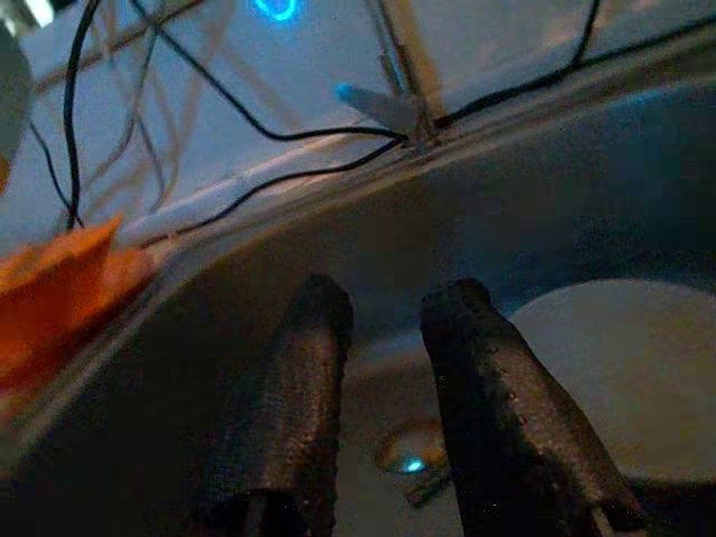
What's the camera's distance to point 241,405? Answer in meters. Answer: Approx. 0.064 meters.
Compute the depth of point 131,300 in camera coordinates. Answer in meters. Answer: Approx. 0.365 meters.
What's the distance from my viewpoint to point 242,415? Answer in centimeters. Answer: Approx. 6.2 centimeters.
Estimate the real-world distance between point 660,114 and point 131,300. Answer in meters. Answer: Approx. 0.416 meters.
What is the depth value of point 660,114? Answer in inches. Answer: Approx. 11.8 inches.
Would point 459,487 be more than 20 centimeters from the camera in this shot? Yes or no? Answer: No.
